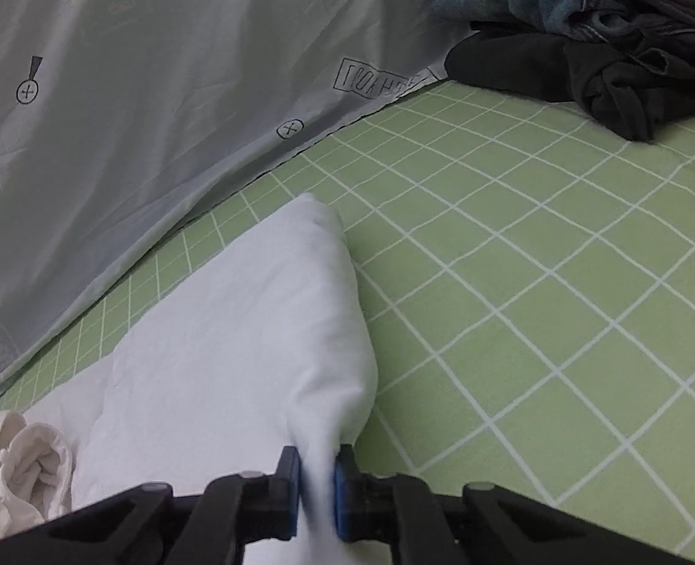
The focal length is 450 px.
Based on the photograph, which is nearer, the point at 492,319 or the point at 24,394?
the point at 492,319

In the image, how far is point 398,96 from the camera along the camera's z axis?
1.508 ft

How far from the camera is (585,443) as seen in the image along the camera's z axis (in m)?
0.15

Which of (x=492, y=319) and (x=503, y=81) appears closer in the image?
(x=492, y=319)

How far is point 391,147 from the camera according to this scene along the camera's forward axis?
39.3 centimetres

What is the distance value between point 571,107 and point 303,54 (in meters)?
0.27

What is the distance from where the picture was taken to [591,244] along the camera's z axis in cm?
22.0

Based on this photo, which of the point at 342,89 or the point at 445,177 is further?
the point at 342,89

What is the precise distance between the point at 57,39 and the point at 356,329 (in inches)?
16.81

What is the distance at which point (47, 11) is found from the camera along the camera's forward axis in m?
0.31

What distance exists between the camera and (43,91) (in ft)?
1.16

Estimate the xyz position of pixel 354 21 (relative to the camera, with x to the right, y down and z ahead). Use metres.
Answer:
(0.011, -0.277, 0.418)

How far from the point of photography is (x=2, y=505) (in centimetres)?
19.7

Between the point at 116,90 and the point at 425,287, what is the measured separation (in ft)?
1.23

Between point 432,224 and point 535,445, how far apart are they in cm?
16.4

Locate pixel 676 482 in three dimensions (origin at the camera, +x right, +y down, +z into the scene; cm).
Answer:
(12.5, 6.8, 12.2)

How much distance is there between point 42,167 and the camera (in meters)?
0.39
